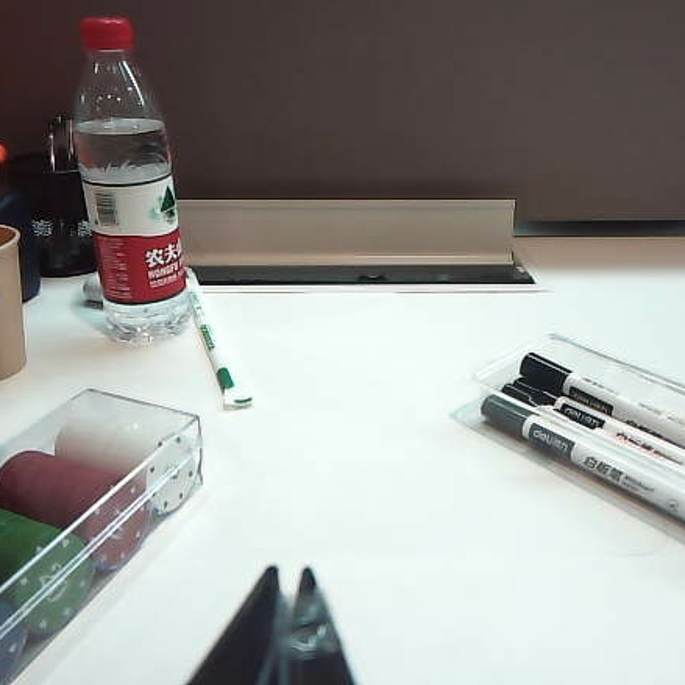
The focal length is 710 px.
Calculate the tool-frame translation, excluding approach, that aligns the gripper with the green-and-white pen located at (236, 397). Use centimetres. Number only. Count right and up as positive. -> (-7, -19)
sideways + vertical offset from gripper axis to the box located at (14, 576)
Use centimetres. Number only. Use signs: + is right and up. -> (-12, -14)
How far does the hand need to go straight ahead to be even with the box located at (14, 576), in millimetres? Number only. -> 122
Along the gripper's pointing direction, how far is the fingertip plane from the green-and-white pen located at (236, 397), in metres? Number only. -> 0.31
